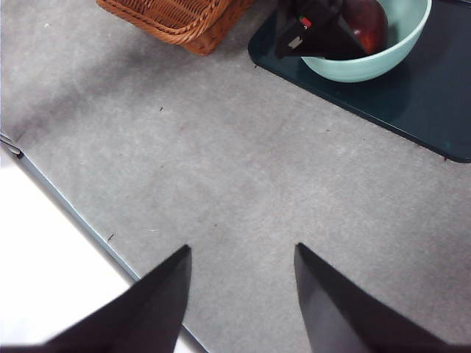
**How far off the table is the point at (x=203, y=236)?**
0.0 inches

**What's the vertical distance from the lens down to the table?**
11.7 inches

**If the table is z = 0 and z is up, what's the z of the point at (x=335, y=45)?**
2.8 inches

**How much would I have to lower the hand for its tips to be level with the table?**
7.0 inches

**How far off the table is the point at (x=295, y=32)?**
3.7 inches

